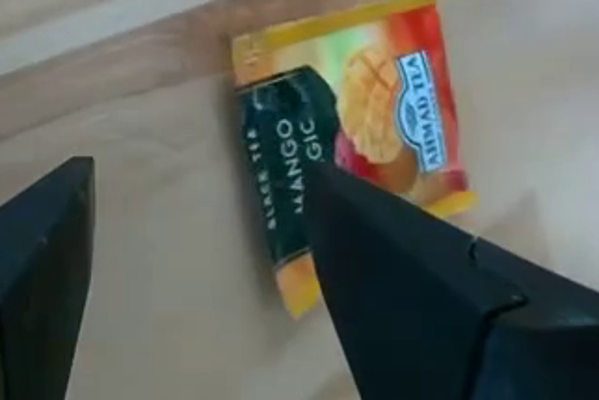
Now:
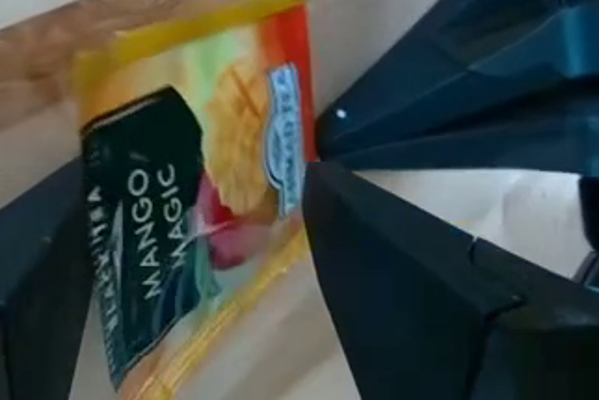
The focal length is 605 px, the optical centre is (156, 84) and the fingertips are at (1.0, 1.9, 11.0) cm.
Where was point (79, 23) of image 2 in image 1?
[256, 3]
